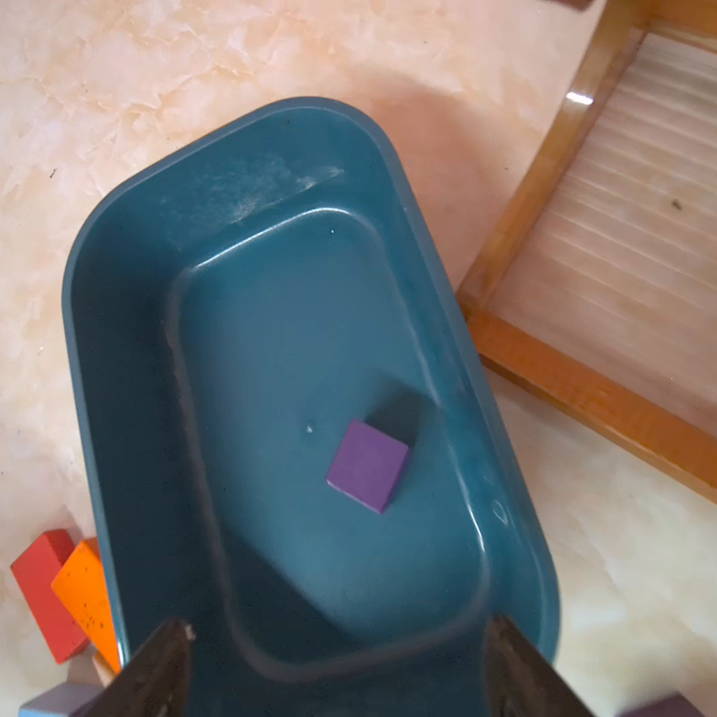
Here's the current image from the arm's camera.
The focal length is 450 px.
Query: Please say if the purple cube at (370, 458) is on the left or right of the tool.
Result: right
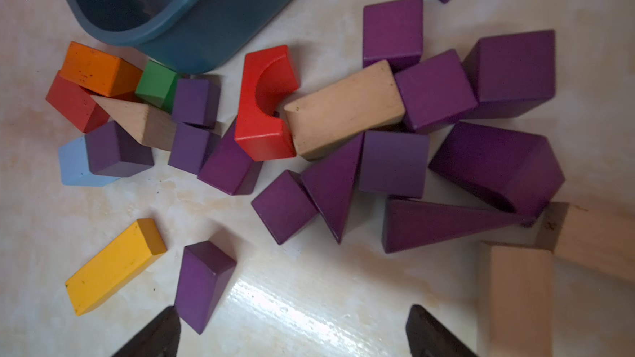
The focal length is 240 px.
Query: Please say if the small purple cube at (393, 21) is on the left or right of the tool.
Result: right
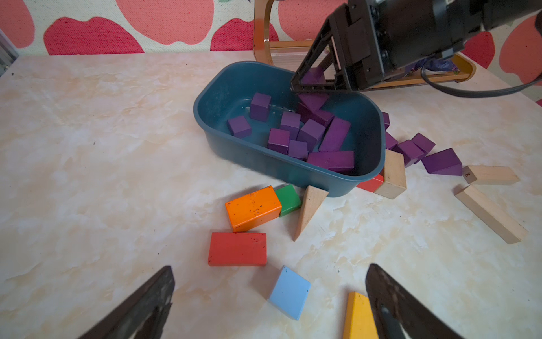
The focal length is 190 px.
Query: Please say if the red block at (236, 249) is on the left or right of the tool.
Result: left
